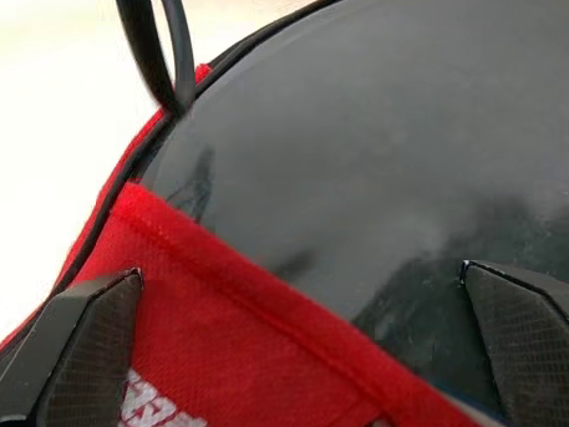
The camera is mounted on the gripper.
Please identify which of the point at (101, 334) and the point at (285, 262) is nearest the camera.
point at (101, 334)
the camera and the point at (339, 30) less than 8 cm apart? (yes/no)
no
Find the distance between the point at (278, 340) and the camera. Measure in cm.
9.5
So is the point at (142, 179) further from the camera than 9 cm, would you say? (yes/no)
yes
